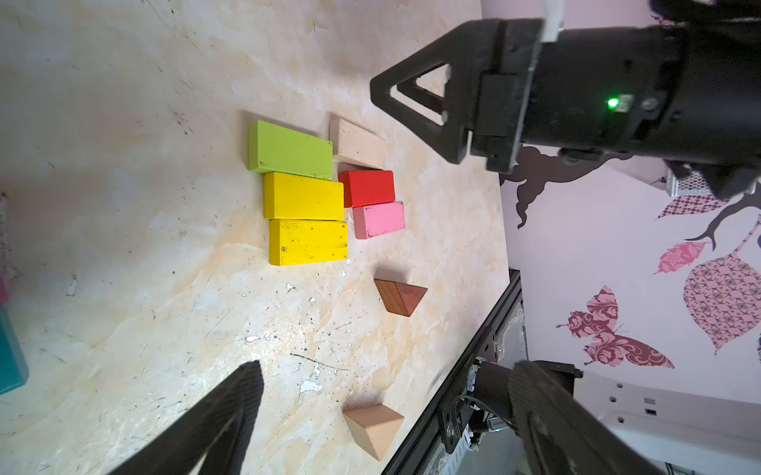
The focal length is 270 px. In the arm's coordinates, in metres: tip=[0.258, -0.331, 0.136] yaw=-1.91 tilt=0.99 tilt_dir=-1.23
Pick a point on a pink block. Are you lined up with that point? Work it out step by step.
Pink block: pixel (379, 220)
Where the gripper would land if lowered straight down: (242, 322)
Gap right in the image ≈ 0.114 m
Gap up in the image ≈ 0.071 m
Image right, in the arm's axes = (cos(yaw), sin(yaw)) = (cos(-1.91), sin(-1.91)) = (-0.333, -0.943)
Image up, in the arm's axes = (-sin(yaw), cos(yaw)) = (0.943, -0.333)
Move = gap right · image right + gap up · image up = 0.114 · (-0.333, -0.943) + 0.071 · (0.943, -0.333) = (0.029, -0.131) m
New position = tip + move = (0.258, -0.331) + (0.029, -0.131) = (0.287, -0.462) m
Distance to move = √(0.029² + (-0.131)²) = 0.134 m
Lined up (within 0.02 m)? 0.134 ≥ 0.02, so no
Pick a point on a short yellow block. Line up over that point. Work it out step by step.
Short yellow block: pixel (297, 196)
Where the gripper would land if lowered straight down: (242, 322)
Gap right in the image ≈ 0.027 m
Gap up in the image ≈ 0.080 m
Image right, in the arm's axes = (cos(yaw), sin(yaw)) = (cos(-1.91), sin(-1.91)) = (-0.333, -0.943)
Image up, in the arm's axes = (-sin(yaw), cos(yaw)) = (0.943, -0.333)
Move = gap right · image right + gap up · image up = 0.027 · (-0.333, -0.943) + 0.080 · (0.943, -0.333) = (0.066, -0.052) m
New position = tip + move = (0.258, -0.331) + (0.066, -0.052) = (0.324, -0.383) m
Distance to move = √(0.066² + (-0.052)²) = 0.084 m
Already lined up (within 0.02 m)? 0.084 ≥ 0.02, so no
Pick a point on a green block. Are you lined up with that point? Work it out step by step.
Green block: pixel (283, 151)
Where the gripper would land if lowered straight down: (242, 322)
Gap right in the image ≈ 0.015 m
Gap up in the image ≈ 0.107 m
Image right, in the arm's axes = (cos(yaw), sin(yaw)) = (cos(-1.91), sin(-1.91)) = (-0.333, -0.943)
Image up, in the arm's axes = (-sin(yaw), cos(yaw)) = (0.943, -0.333)
Move = gap right · image right + gap up · image up = 0.015 · (-0.333, -0.943) + 0.107 · (0.943, -0.333) = (0.096, -0.050) m
New position = tip + move = (0.258, -0.331) + (0.096, -0.050) = (0.354, -0.381) m
Distance to move = √(0.096² + (-0.050)²) = 0.108 m
Lined up (within 0.02 m)? 0.108 ≥ 0.02, so no
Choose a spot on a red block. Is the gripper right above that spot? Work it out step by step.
Red block: pixel (368, 187)
Where the gripper would land if lowered straight down: (242, 322)
Gap right in the image ≈ 0.099 m
Gap up in the image ≈ 0.099 m
Image right, in the arm's axes = (cos(yaw), sin(yaw)) = (cos(-1.91), sin(-1.91)) = (-0.333, -0.943)
Image up, in the arm's axes = (-sin(yaw), cos(yaw)) = (0.943, -0.333)
Move = gap right · image right + gap up · image up = 0.099 · (-0.333, -0.943) + 0.099 · (0.943, -0.333) = (0.060, -0.126) m
New position = tip + move = (0.258, -0.331) + (0.060, -0.126) = (0.318, -0.457) m
Distance to move = √(0.060² + (-0.126)²) = 0.140 m
Lined up (within 0.02 m)? 0.140 ≥ 0.02, so no
